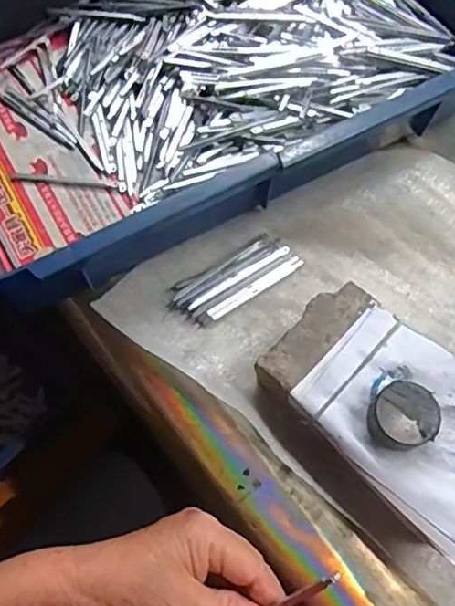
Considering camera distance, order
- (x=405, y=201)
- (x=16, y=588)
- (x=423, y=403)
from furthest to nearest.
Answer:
1. (x=405, y=201)
2. (x=423, y=403)
3. (x=16, y=588)

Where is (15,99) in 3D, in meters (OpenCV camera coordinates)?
(-0.181, -0.172, 0.496)

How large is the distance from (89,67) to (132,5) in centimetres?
6.8

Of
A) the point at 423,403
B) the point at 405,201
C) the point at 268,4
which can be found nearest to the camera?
the point at 423,403

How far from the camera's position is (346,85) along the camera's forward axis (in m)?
0.46

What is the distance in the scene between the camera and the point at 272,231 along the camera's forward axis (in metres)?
0.45

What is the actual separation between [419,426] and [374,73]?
28.0 centimetres

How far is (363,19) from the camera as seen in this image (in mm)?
488

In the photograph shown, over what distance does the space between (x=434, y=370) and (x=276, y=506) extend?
0.444 feet

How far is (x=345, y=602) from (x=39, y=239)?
1.100 ft

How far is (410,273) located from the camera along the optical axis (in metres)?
0.45

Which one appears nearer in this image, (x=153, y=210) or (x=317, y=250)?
(x=153, y=210)

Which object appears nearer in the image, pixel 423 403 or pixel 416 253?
pixel 423 403

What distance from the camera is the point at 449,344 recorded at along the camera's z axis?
42.2 centimetres

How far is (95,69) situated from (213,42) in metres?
0.10

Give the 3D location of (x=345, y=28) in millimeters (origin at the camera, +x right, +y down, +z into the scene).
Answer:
(95, -220, 482)

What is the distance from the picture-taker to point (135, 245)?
401 millimetres

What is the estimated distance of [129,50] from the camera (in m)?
0.49

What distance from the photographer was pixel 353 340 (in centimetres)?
38.4

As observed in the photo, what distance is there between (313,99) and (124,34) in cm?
17.2

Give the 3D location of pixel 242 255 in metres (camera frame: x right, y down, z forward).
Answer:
(0.011, -0.036, 0.444)

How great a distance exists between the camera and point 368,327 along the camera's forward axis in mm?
387

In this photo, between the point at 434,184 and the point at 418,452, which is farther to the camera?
the point at 434,184
